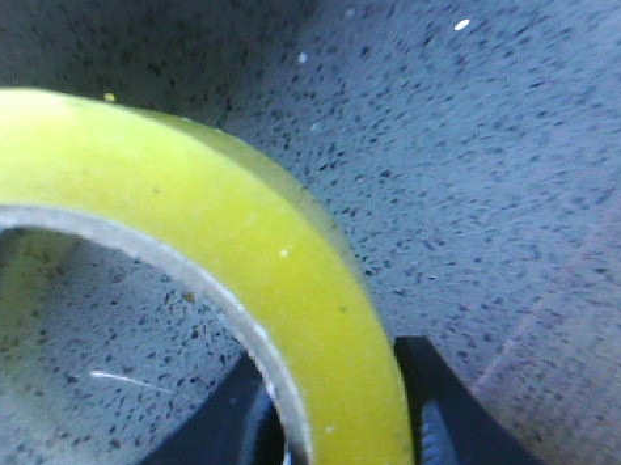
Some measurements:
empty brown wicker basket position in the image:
can't see any empty brown wicker basket
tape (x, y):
x=253, y=227
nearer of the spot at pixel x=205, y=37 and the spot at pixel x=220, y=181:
the spot at pixel x=220, y=181
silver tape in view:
0
